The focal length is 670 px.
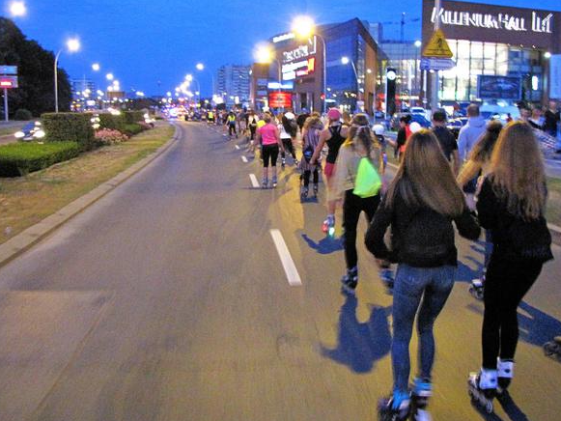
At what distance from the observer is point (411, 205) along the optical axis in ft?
13.1

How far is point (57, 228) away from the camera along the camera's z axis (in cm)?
1103

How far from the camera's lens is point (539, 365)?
5085mm

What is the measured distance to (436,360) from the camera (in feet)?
17.1

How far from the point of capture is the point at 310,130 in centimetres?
1443

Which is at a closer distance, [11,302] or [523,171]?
[523,171]

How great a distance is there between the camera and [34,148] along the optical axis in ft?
73.1

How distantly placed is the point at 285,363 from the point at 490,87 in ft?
169

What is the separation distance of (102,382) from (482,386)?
2.62 meters

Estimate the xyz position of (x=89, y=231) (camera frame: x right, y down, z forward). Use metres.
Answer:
(-3.11, 0.34, 10.87)

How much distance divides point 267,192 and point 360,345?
405 inches

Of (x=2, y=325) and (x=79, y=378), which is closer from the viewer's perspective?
(x=79, y=378)

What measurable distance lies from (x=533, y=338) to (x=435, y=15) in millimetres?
15359

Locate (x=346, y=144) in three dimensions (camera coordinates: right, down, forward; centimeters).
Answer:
(73, -74, 746)

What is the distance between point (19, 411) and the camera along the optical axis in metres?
4.32

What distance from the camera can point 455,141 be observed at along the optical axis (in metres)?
10.6

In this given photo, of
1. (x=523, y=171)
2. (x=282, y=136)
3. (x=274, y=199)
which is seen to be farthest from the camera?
(x=282, y=136)

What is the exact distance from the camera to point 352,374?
16.1 feet

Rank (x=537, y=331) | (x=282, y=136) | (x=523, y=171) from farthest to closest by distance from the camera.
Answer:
(x=282, y=136) > (x=537, y=331) > (x=523, y=171)

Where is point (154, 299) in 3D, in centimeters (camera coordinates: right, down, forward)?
(-130, 92, 690)

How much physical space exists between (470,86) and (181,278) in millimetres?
69358

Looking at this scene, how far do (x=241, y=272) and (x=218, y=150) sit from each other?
24.3 m
